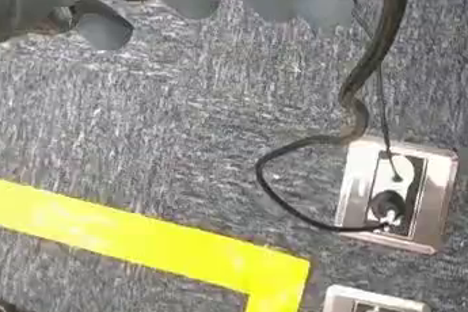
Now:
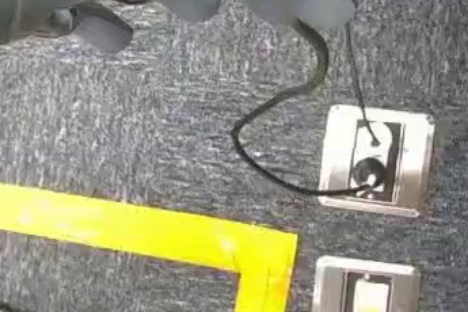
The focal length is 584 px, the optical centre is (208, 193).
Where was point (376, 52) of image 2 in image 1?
[405, 84]
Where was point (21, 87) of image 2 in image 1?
[42, 89]
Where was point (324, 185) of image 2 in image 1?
[341, 214]
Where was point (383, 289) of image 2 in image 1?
out of view
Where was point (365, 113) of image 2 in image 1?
[389, 145]
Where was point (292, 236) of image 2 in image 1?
[304, 262]
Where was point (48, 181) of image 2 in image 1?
[63, 185]
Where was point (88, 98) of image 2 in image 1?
[110, 106]
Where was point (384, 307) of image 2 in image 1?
out of view
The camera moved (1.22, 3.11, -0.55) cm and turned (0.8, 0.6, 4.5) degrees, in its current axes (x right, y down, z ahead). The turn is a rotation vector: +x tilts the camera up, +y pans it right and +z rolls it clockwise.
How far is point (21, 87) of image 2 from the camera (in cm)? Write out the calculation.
Same point in image 1: (42, 89)
Lens distortion: small
With the camera's turn undone = (42, 89) rotated by (-0.8, -0.6, -4.5) degrees = (28, 111)
Disparity in y = 111 − 87 = 24 px
Pixels from centre = 111 − 193 = -82 px
Depth = (focal length × move down − pixels from centre × move ahead) ÷ disparity = (584 × 3.11 − (-82) × (-0.55)) ÷ 24 = (1816.24 − 45.1) ÷ 24 = 1771.14 ÷ 24 = 73.8 cm
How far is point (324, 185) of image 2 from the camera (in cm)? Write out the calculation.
Same point in image 1: (341, 214)
Lens distortion: small
With the camera's turn undone = (341, 214) rotated by (-0.8, -0.6, -4.5) degrees = (336, 212)
Disparity in y = 212 − 185 = 27 px
Pixels from centre = 212 − 193 = 19 px
Depth = (focal length × move down − pixels from centre × move ahead) ÷ disparity = (584 × 3.11 − 19 × (-0.55)) ÷ 27 = (1816.24 − (-10.45)) ÷ 27 = 1826.69 ÷ 27 = 67.7 cm
